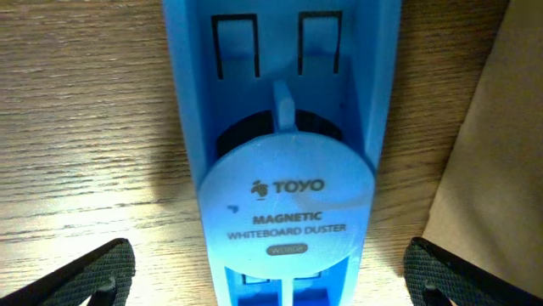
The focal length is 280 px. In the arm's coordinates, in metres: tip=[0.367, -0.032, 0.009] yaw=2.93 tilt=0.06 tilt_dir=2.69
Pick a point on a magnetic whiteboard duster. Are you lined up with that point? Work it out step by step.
Magnetic whiteboard duster: pixel (288, 195)
Where the gripper would land: (269, 251)
Gap right in the image ≈ 0.006 m
Gap up in the image ≈ 0.027 m
Image right, in the arm's axes = (cos(yaw), sin(yaw)) = (cos(2.93), sin(2.93)) = (-0.978, 0.210)
Image up, in the arm's axes = (-sin(yaw), cos(yaw)) = (-0.210, -0.978)
Move = gap right · image right + gap up · image up = 0.006 · (-0.978, 0.210) + 0.027 · (-0.210, -0.978) = (-0.012, -0.025) m
New position = tip + move = (0.367, -0.032) + (-0.012, -0.025) = (0.355, -0.057) m
Length of the move = √((-0.012)² + (-0.025)²) = 0.028 m
Lined up (within 0.02 m)? 0.028 ≥ 0.02, so no
